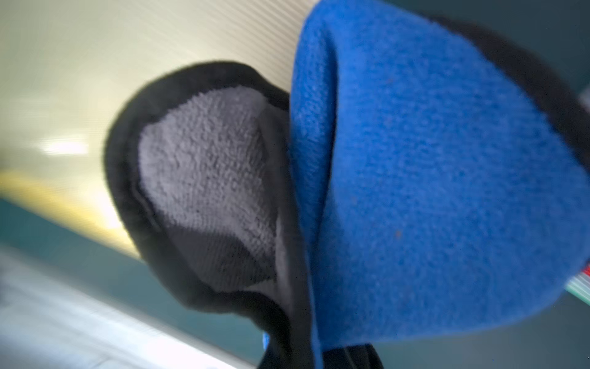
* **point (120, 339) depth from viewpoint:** 25 cm
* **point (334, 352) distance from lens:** 7 cm
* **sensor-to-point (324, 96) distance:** 7 cm
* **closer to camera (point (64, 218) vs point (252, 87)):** point (252, 87)
